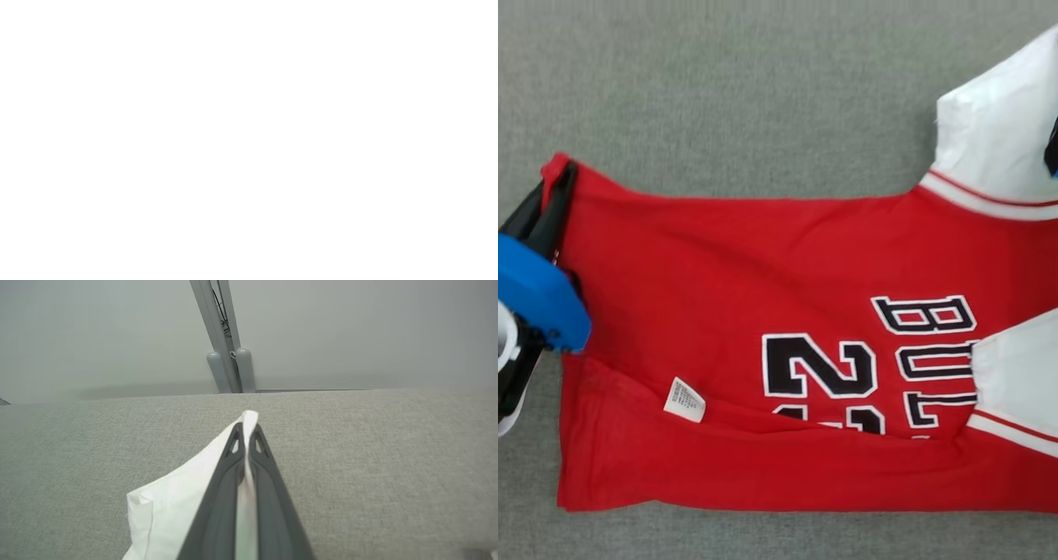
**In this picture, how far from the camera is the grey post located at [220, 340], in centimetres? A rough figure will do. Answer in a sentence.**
From the viewpoint of this photo, the grey post located at [220, 340] is 47 centimetres away.

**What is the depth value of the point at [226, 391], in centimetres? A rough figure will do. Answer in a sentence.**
The point at [226, 391] lies at roughly 58 centimetres from the camera.

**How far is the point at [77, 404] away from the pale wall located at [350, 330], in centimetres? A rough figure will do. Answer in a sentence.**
From the point at [77, 404] to the pale wall located at [350, 330] it is 53 centimetres.

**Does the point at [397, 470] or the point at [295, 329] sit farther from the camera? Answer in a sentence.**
Between the point at [397, 470] and the point at [295, 329], the object deeper in the scene is the point at [295, 329].

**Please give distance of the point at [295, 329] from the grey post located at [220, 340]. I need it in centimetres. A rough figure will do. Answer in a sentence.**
The point at [295, 329] and the grey post located at [220, 340] are 18 centimetres apart.

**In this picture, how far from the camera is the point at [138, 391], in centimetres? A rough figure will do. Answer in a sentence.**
Relative to the camera, the point at [138, 391] sits at a depth of 62 centimetres.

